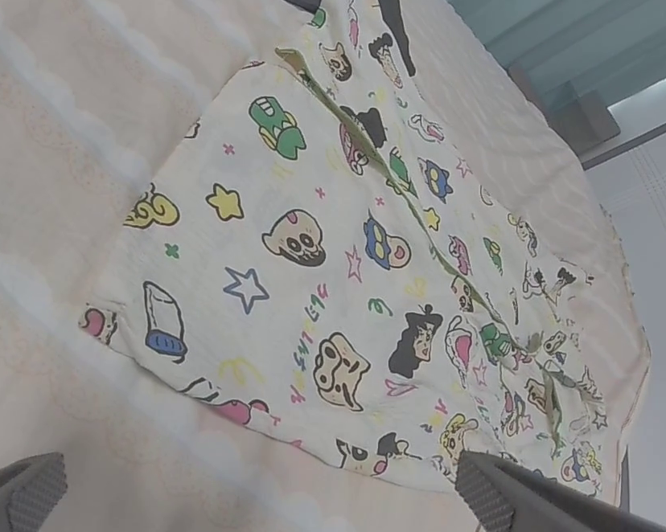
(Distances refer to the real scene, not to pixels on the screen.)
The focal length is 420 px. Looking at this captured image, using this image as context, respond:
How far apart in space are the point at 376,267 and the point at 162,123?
0.569 feet

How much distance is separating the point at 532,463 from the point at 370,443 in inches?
9.86

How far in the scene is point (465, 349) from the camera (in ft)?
1.164

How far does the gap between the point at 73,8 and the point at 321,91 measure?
192 millimetres

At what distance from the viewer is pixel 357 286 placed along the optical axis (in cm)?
27.7

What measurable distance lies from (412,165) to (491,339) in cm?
18.5

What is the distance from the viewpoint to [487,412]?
345 millimetres

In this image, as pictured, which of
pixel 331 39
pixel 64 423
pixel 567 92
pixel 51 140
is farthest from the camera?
pixel 567 92

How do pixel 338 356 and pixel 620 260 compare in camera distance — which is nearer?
pixel 338 356

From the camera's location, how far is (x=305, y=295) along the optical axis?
0.782ft

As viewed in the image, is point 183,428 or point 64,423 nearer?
point 64,423

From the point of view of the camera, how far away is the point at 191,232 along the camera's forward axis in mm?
193

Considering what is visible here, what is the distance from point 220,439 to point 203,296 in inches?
2.57

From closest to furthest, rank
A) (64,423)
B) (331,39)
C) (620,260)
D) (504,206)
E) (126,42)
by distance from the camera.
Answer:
(64,423) → (126,42) → (331,39) → (504,206) → (620,260)

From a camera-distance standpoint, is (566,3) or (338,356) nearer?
(338,356)

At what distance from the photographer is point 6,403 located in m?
0.115

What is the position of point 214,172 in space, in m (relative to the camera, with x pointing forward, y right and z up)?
(0.216, -0.063, 0.051)

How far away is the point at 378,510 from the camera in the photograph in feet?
0.745

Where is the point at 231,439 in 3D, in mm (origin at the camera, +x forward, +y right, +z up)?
(175, -44, -79)

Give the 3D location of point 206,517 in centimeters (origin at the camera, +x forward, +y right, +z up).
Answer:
(15.7, -5.1, -10.9)

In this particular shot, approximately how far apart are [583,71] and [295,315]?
186.1 cm

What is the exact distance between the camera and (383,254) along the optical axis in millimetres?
312

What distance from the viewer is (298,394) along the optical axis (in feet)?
0.686
